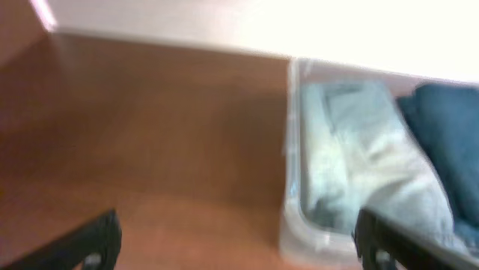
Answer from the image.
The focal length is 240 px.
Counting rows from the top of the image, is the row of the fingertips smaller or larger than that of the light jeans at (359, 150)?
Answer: larger
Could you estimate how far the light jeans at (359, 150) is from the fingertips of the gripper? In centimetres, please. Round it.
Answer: about 25 centimetres
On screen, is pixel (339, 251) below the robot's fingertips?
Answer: yes
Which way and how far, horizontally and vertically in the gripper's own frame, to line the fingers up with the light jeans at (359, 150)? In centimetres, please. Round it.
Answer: 15 centimetres right / 8 centimetres down
